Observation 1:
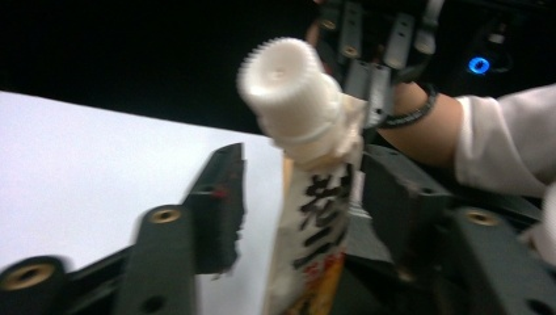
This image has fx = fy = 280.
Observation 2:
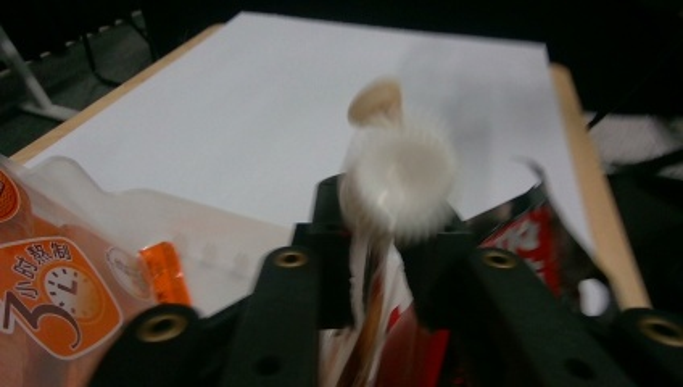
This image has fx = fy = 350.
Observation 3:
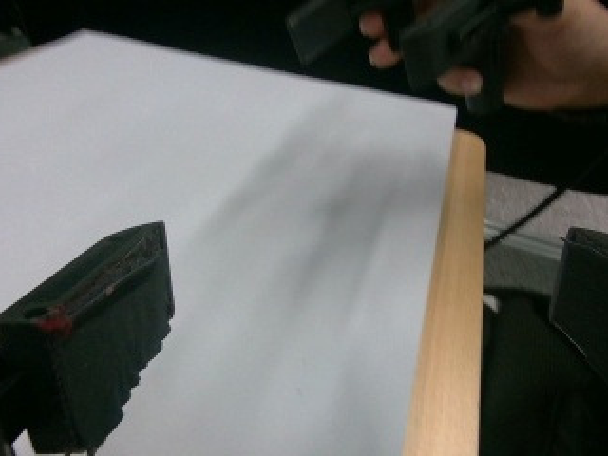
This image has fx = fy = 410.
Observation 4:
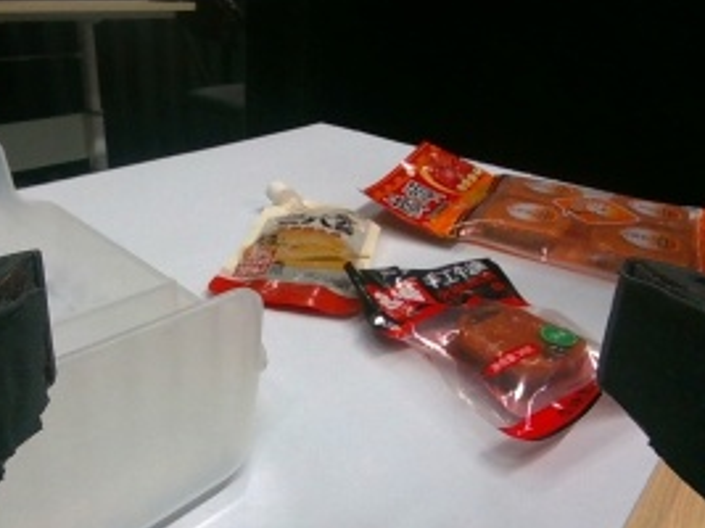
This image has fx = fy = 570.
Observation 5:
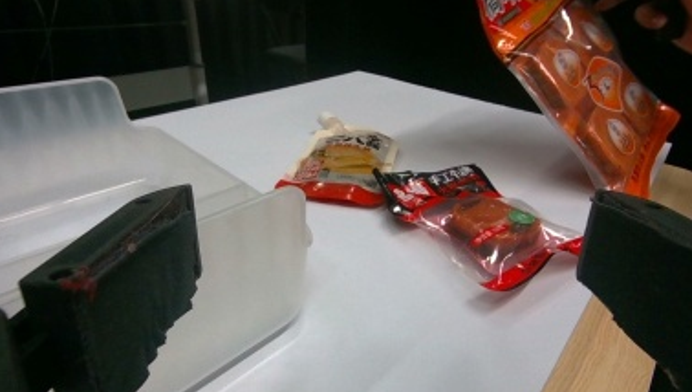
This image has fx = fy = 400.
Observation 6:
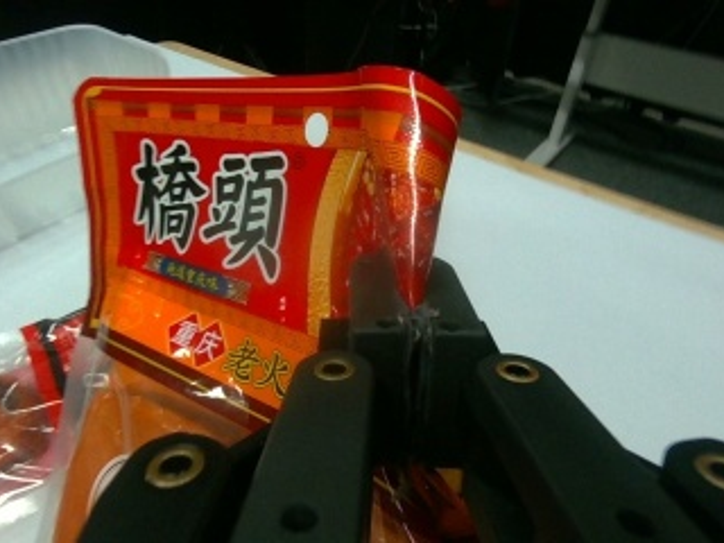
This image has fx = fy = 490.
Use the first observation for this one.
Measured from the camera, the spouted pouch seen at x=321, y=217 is 10.2cm away.
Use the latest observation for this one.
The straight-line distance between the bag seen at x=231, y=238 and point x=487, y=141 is 176.0cm.
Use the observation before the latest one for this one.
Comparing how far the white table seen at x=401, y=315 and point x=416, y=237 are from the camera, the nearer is the white table seen at x=401, y=315.
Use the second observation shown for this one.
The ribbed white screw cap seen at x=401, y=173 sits 9.1cm from the camera.
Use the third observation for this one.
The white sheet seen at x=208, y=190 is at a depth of 32.5cm.
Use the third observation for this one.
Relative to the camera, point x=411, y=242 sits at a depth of 29.6cm.
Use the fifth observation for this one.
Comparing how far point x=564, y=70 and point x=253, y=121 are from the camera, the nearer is point x=564, y=70.
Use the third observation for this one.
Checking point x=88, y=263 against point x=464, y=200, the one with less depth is point x=88, y=263.
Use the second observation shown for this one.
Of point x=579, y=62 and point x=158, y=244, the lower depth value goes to point x=158, y=244.
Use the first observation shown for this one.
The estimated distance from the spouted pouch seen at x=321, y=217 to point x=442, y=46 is 118.6cm.
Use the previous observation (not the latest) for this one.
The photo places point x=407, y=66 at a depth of 140.0cm.
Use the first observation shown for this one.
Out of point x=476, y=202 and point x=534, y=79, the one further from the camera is point x=534, y=79.
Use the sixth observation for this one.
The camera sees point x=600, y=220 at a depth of 40.6cm.
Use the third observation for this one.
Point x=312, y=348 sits 22.6cm from the camera.
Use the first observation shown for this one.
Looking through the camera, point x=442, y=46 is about 103.6cm away.
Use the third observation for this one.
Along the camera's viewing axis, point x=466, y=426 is 21.7cm out.
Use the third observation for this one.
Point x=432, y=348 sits 25.2cm from the camera.
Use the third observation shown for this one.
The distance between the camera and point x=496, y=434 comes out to 22.4cm.
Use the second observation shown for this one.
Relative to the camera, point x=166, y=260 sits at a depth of 24.3cm.
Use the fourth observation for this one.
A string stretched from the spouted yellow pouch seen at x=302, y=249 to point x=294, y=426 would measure 15.2cm.
